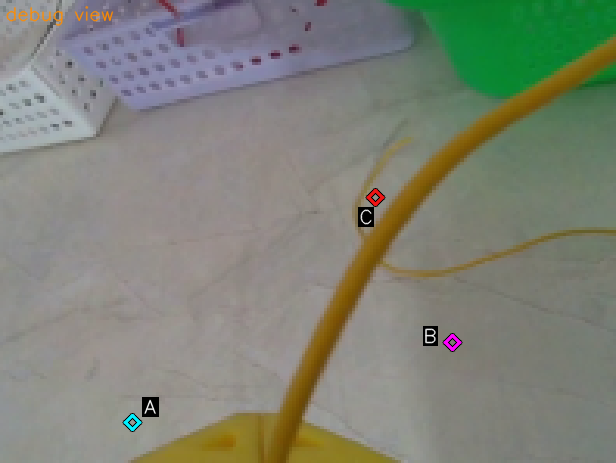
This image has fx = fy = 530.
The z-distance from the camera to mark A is 268 mm.
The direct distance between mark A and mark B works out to 165 mm.
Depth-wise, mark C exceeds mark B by 60 mm.
